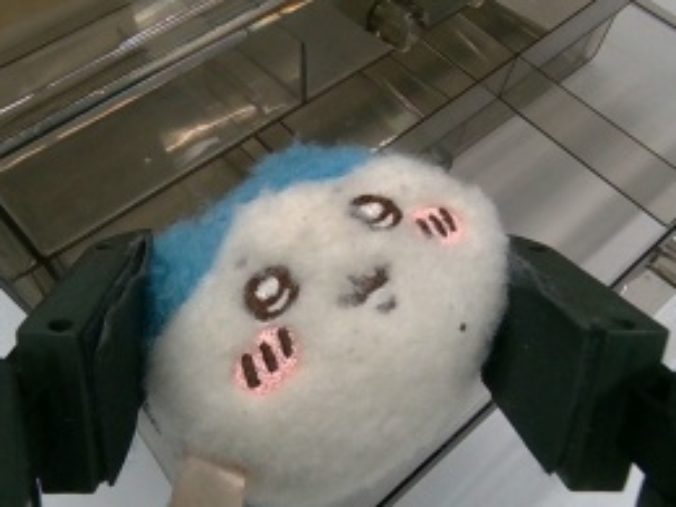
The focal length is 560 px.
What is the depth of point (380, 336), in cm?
8.0
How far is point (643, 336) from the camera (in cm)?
7.0
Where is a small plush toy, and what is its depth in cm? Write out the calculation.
Pixel: (328, 282)
Endpoints: (150, 357), (477, 374)
Apparent size = sqrt((477 - 150)^2 + (374 - 357)^2) = 327 px
Actual size: about 5.1 cm
Depth = focal length * actual size / apparent size = 560 * 5.1 / 327 = 8.7 cm
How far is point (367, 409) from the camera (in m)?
0.08
